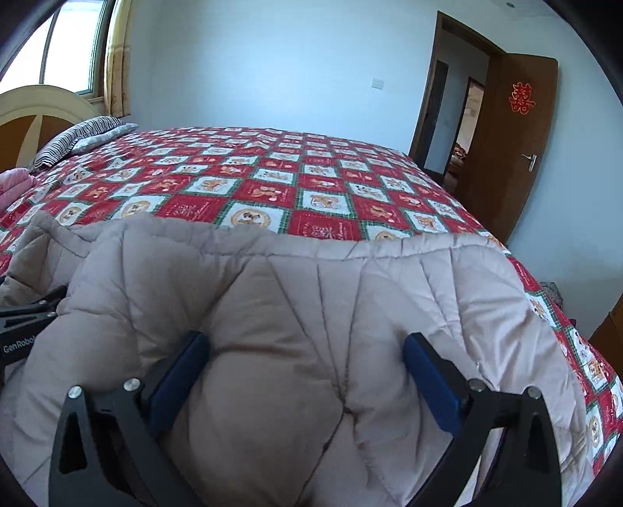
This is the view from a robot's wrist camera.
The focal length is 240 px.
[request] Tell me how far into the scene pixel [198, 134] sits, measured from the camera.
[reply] Roughly 0.783 meters from the viewpoint.
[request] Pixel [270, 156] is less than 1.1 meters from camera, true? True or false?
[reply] True.
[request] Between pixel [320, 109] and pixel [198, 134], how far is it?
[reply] Roughly 1.235 meters.
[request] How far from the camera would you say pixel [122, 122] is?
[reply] It's about 0.888 meters away.
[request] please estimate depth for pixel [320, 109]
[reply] It's 1.615 meters away.
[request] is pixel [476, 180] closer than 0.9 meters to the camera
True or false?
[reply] False.
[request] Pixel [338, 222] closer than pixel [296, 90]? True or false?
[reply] True.
